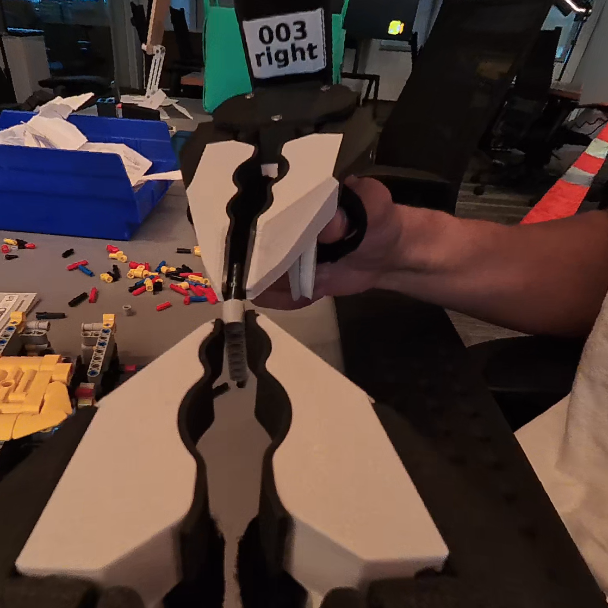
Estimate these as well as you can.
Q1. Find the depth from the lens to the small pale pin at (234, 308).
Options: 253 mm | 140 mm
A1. 140 mm

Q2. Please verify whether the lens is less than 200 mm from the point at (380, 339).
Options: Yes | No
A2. No

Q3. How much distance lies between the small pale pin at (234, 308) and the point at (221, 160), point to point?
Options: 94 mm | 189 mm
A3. 94 mm

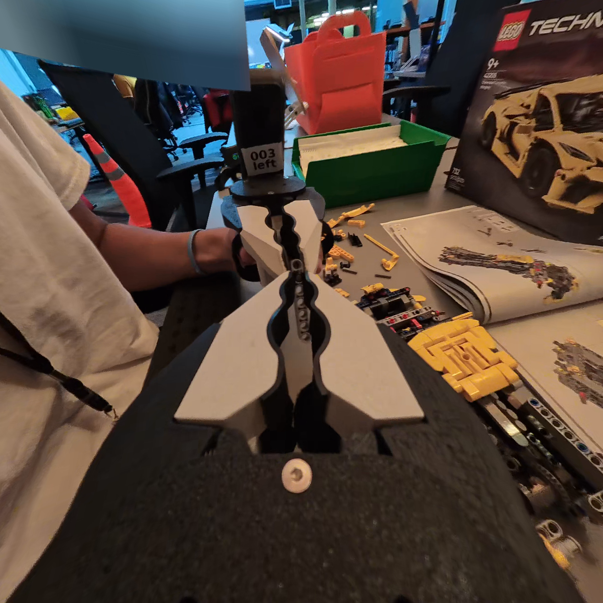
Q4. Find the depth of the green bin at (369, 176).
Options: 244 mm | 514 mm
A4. 514 mm

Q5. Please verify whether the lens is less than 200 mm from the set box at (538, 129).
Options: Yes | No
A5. No

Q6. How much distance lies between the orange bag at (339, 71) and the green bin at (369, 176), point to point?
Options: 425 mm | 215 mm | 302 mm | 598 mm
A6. 598 mm

